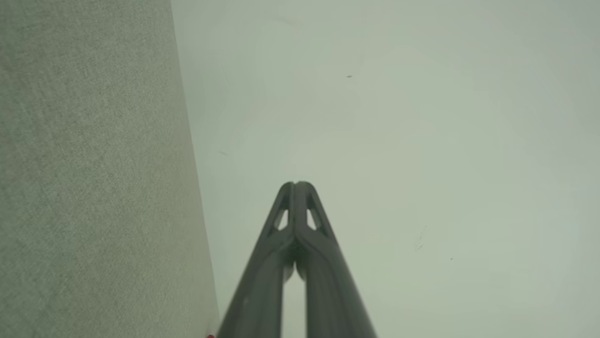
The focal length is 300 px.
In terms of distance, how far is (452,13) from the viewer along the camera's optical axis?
0.466 meters

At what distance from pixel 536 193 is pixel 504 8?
386 millimetres

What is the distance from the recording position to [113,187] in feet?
0.667

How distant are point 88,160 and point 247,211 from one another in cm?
56.6

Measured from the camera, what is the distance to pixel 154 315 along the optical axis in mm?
300

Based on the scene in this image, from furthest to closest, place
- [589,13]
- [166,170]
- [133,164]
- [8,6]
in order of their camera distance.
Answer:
[589,13]
[166,170]
[133,164]
[8,6]

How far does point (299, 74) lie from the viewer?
0.535 meters

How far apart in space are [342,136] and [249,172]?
220 millimetres

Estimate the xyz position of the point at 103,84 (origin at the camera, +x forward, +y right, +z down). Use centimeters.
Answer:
(18.4, -12.6, -5.4)

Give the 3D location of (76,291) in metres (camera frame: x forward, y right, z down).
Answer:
(0.179, -0.139, 0.077)

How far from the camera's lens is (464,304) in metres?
0.789

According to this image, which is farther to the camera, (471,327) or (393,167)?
(471,327)

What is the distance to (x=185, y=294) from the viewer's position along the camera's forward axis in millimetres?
389

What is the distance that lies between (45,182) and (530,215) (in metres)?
0.811

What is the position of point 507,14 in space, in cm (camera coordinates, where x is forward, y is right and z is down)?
(45.4, 32.1, -24.0)

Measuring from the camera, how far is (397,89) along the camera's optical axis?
1.781 ft

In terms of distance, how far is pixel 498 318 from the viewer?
803 millimetres

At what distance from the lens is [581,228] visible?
0.656 metres

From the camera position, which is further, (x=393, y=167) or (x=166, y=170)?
(x=393, y=167)

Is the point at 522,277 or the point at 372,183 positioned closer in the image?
the point at 372,183

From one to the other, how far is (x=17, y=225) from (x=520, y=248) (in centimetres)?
86.4

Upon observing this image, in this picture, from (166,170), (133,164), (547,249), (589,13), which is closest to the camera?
(133,164)

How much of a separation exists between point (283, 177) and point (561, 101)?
0.531m
